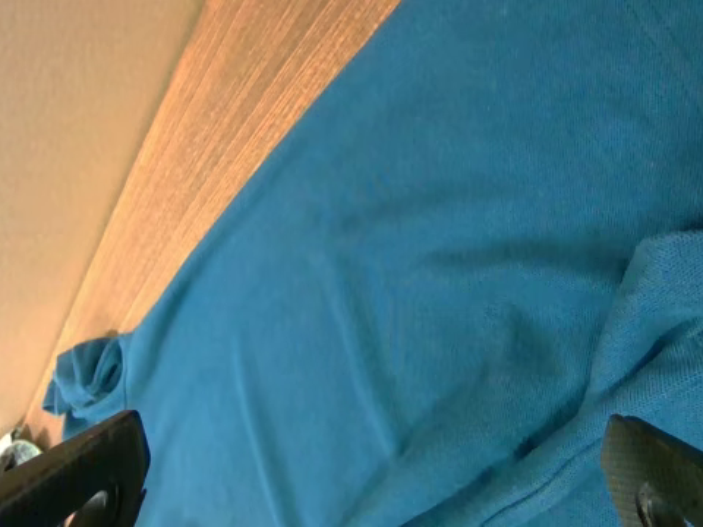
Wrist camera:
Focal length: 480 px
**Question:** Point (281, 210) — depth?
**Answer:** I'd say 30.7 centimeters.

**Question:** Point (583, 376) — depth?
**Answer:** I'd say 18.0 centimeters.

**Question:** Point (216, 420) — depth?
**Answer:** I'd say 36.6 centimeters.

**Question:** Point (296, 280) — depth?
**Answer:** I'd say 30.0 centimeters.

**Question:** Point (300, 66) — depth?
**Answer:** I'd say 29.2 centimeters.

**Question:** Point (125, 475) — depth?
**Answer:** I'd say 8.9 centimeters.

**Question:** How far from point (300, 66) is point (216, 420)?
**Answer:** ~26.0 centimeters

